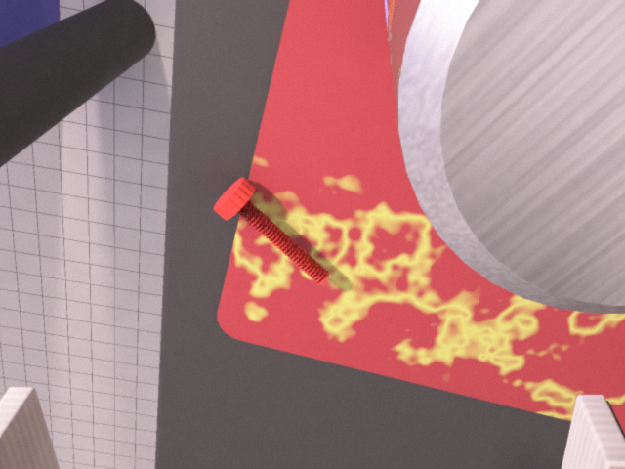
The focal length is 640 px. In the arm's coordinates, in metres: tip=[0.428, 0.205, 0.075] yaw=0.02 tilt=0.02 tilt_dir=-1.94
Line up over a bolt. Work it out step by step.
Bolt: at (263, 223)
Where the gripper would land: (336, 183)
Error right in the picture: about -0.023 m
Error up in the picture: about -0.012 m
Picture right, in the arm's axes = (cos(yaw), sin(yaw)) = (cos(0.02), sin(0.02)) = (1.000, 0.020)
Picture up, in the arm's axes = (-sin(yaw), cos(yaw)) = (-0.020, 1.000)
Move = error right * picture right + error up * picture up = -0.023 * (1.000, 0.020) + (-0.012) * (-0.020, 1.000) = (-0.023, -0.012) m
Target = tip + move = (0.428, 0.205) + (-0.023, -0.012) = (0.405, 0.193) m
Distance to move = sqrt((-0.023)^2 + (-0.012)^2) = 0.026 m
Lined up before moving (within 0.02 m)? 0.026 >= 0.02, so no
